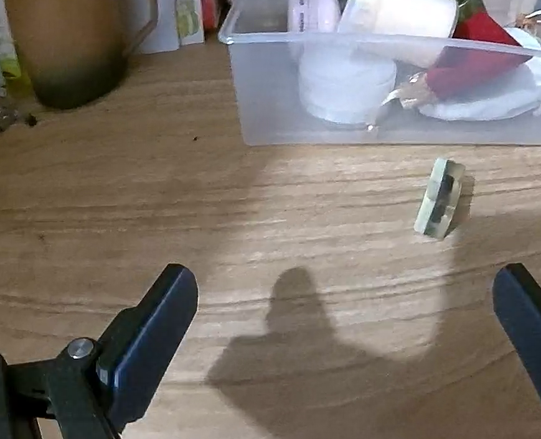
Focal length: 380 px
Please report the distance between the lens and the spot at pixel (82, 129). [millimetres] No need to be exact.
252
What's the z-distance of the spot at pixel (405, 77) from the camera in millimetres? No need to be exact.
183
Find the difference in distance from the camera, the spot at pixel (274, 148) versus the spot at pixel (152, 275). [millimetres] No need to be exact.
53
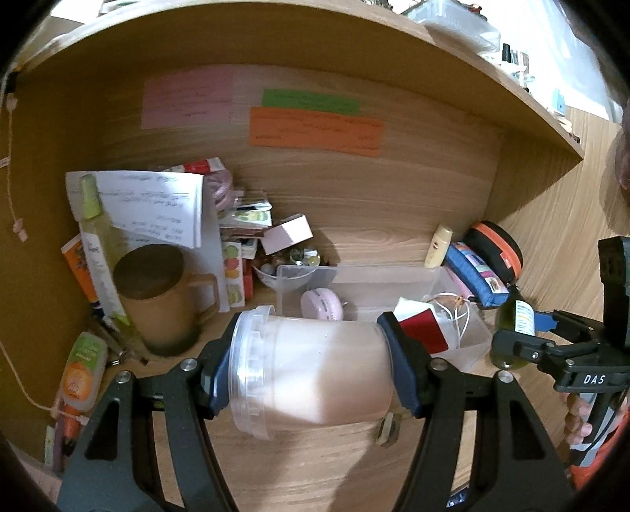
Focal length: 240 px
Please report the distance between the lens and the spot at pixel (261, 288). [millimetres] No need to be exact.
388
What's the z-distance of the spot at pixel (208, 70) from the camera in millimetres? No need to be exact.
250
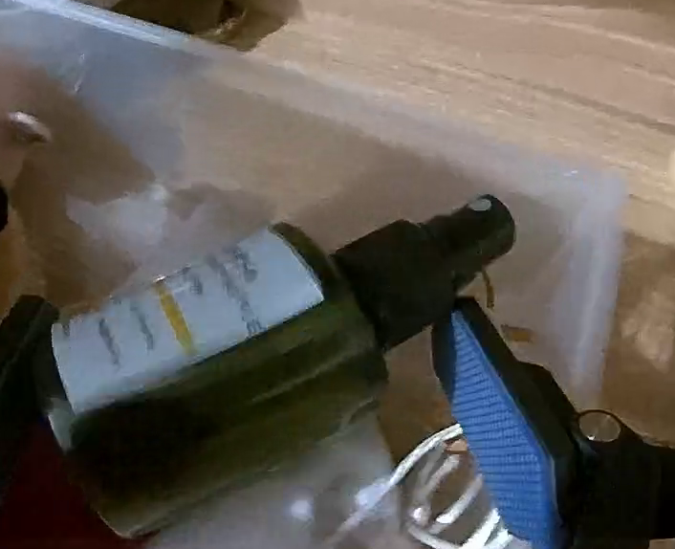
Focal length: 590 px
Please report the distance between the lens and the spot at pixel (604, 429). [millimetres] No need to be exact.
82
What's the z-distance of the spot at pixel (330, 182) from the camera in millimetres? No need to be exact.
176
